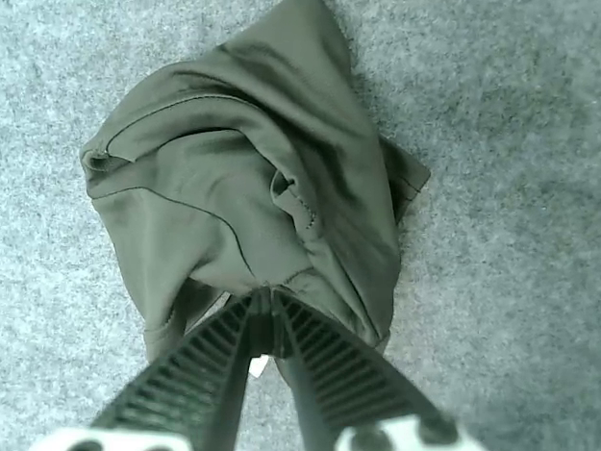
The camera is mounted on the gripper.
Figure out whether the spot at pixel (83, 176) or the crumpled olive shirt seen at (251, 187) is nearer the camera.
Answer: crumpled olive shirt seen at (251, 187)
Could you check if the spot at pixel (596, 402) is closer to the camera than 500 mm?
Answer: Yes
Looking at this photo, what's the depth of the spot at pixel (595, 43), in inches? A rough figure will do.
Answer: 8
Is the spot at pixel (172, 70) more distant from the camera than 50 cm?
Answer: No
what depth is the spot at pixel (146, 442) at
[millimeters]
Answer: 74
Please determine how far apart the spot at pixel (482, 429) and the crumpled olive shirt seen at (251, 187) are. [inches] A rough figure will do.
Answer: 7
